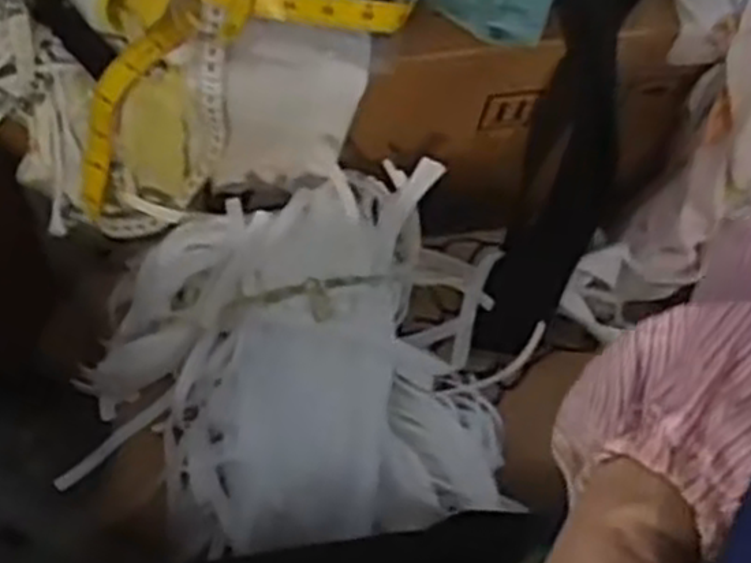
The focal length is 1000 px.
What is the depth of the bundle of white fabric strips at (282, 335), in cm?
65.7
